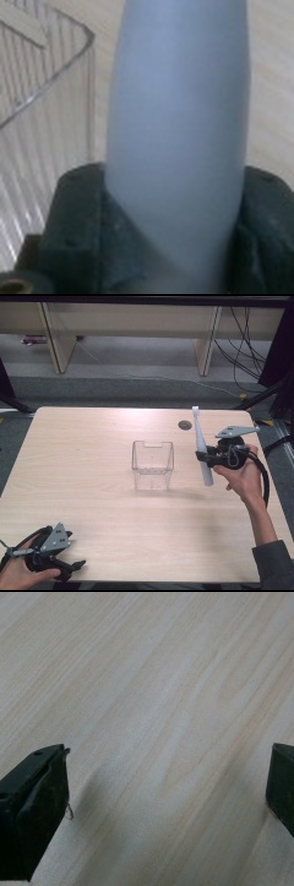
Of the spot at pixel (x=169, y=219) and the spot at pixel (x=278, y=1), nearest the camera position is the spot at pixel (x=169, y=219).
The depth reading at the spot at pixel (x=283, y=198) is 9.0 centimetres.
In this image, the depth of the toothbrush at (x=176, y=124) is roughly 8.1 centimetres.
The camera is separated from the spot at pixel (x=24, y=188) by 18.8 centimetres.
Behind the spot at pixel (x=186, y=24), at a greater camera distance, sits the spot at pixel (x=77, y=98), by 10.3 centimetres.
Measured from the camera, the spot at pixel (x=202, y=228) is 8.6 centimetres away.
